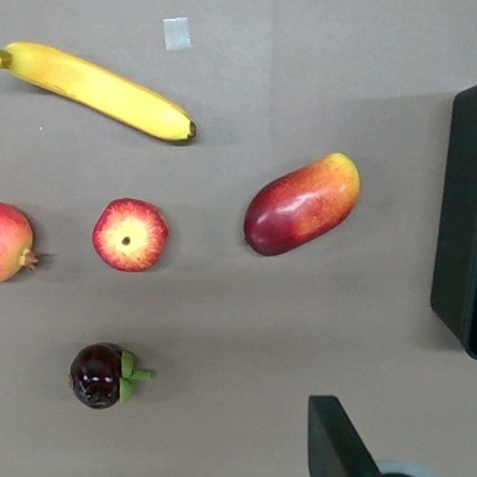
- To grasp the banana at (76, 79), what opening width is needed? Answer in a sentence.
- Side to side, the width of the banana at (76, 79) is about 3.6 cm.
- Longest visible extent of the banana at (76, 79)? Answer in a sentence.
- Measured along its longest side, the banana at (76, 79) is about 18.3 cm.
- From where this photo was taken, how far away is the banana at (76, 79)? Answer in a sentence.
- From where the picture was taken, the banana at (76, 79) is about 51.3 cm away.
